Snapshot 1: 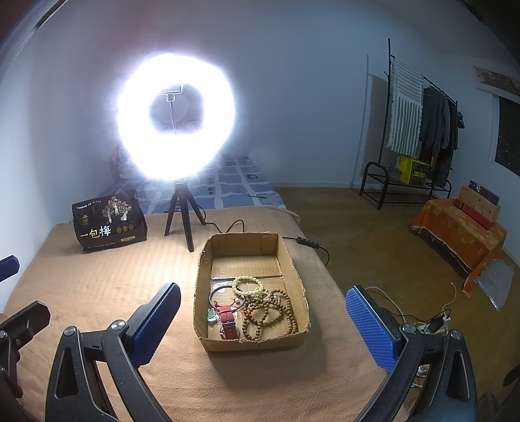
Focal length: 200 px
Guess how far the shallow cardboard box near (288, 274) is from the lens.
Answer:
That's 0.392 m.
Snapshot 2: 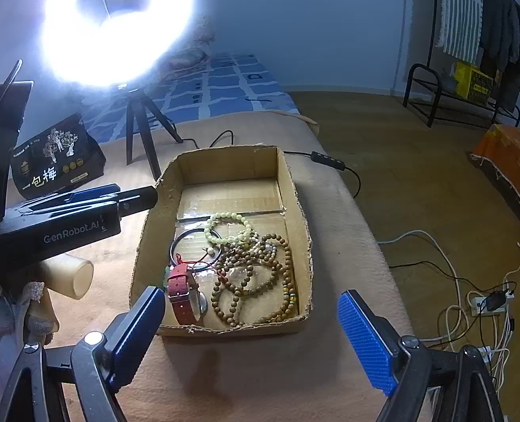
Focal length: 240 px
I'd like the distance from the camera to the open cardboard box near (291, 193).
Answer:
Approximately 0.303 m.
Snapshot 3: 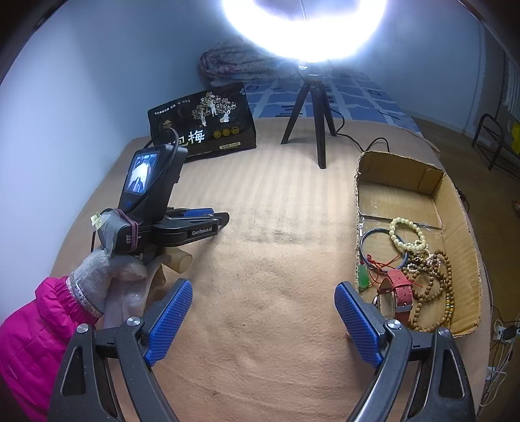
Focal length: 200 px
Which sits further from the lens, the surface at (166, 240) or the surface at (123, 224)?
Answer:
The surface at (166, 240), by depth.
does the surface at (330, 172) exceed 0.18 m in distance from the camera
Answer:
Yes
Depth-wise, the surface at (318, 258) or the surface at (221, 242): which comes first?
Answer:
That's the surface at (318, 258).
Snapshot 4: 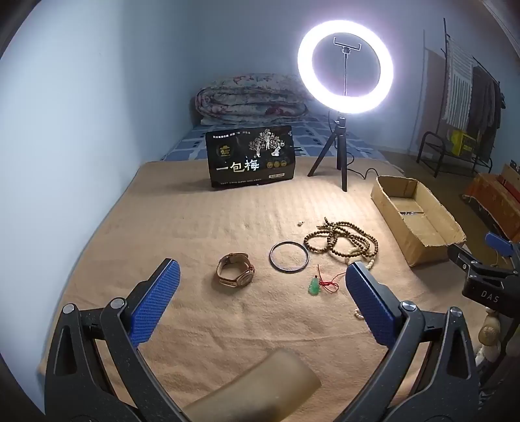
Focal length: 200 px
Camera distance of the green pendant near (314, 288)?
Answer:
I'd say 0.289 m.
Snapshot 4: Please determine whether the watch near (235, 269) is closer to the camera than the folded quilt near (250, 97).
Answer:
Yes
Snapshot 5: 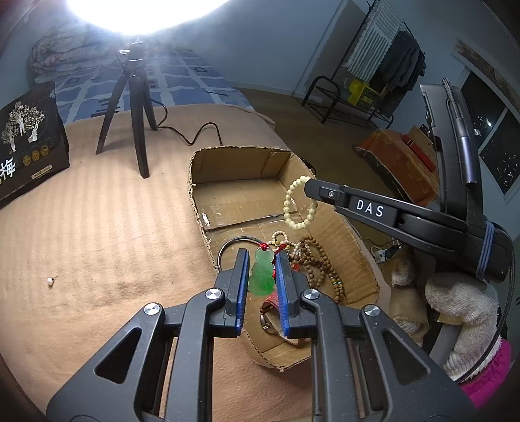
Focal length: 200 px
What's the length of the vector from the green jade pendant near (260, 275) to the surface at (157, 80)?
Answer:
That's roughly 0.721 m.
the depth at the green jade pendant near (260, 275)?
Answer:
Depth: 0.112 m.
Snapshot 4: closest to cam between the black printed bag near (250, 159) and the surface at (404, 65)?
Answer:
The black printed bag near (250, 159), I think.
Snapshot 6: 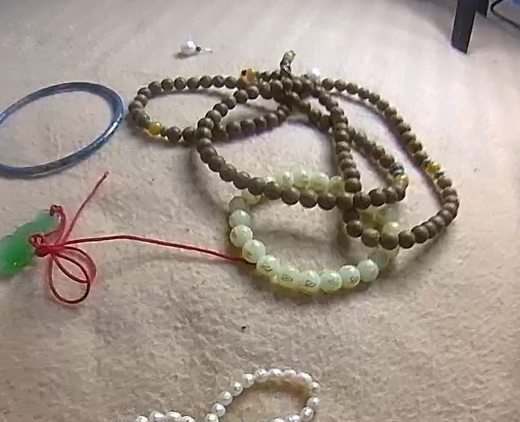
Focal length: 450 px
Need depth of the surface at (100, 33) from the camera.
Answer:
The depth is 0.272 m.
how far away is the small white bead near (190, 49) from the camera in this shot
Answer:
That's 0.251 m.
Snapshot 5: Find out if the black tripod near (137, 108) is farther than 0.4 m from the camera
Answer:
No
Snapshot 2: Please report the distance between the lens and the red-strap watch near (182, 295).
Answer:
Its depth is about 0.203 m.
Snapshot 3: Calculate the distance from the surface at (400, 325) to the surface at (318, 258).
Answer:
0.182 m
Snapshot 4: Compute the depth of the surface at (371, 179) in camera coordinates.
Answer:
0.589 m from the camera.
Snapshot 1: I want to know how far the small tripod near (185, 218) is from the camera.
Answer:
Around 0.498 m.
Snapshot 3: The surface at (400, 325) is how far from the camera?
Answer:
It's roughly 0.067 m from the lens.
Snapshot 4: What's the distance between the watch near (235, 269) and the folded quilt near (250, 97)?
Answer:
About 1.104 m, straight-line.
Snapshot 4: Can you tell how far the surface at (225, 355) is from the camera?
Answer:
Approximately 0.206 m.
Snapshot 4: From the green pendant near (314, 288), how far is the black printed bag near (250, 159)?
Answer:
About 0.356 m apart.
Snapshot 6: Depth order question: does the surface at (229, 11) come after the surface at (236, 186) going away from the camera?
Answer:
Yes
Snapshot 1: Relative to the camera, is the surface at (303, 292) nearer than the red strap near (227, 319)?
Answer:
No
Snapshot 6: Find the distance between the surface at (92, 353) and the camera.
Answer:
Approximately 0.128 m.
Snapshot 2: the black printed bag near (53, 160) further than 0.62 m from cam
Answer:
No
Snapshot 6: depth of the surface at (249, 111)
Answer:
Approximately 0.217 m.
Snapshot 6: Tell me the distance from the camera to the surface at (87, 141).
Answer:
Looks like 0.195 m.
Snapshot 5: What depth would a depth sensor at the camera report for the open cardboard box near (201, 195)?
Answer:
Estimated at 0.274 m.
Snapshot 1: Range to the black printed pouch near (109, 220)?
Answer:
The black printed pouch near (109, 220) sits about 0.455 m away.
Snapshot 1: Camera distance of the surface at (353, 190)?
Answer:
It's about 2.020 m away.
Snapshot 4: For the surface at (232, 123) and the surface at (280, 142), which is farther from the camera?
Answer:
The surface at (232, 123) is further away.
